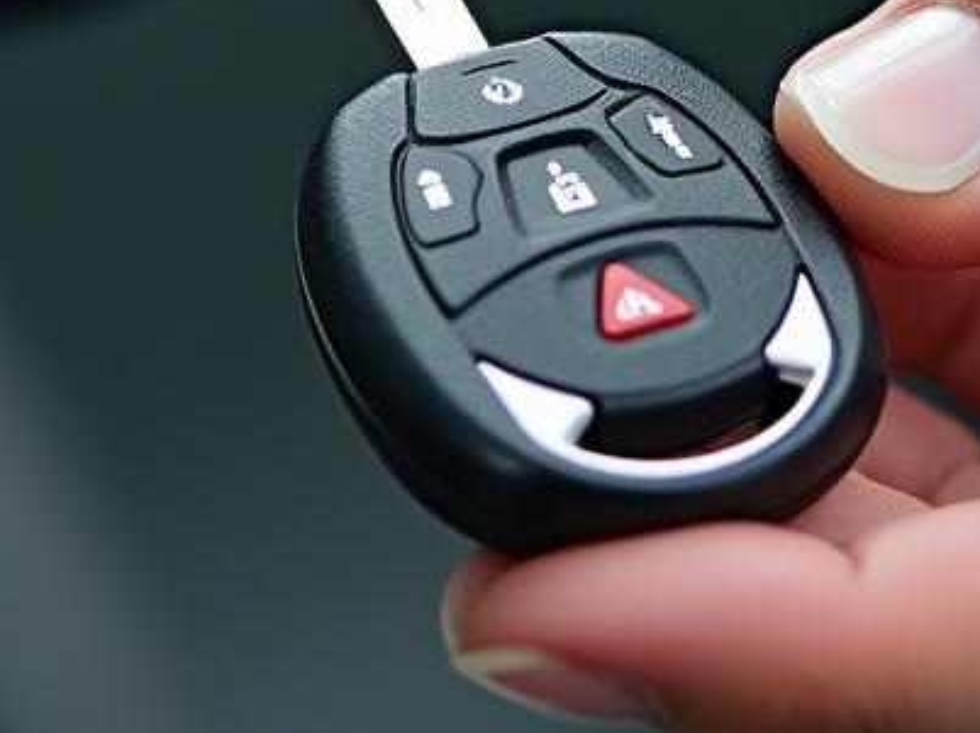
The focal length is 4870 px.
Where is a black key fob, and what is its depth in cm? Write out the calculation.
Location: (583, 293)
Opposite edges: (308, 159), (866, 434)
Apparent span = √((866 - 308)² + (434 - 159)²) = 622 px
Actual span ≈ 4.8 cm
Depth = focal length × actual span / apparent span = 4870 × 4.8 / 622 = 37.6 cm
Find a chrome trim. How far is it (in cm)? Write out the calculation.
Location: (781, 351)
Opposite edges: (530, 439), (832, 371)
Apparent span = √((832 - 530)² + (439 - 371)²) = 310 px
Actual span ≈ 2.3 cm
Depth = focal length × actual span / apparent span = 4870 × 2.3 / 310 = 36.1 cm
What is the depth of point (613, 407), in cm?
36.2
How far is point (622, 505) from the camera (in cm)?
35.5
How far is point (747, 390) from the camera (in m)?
0.36
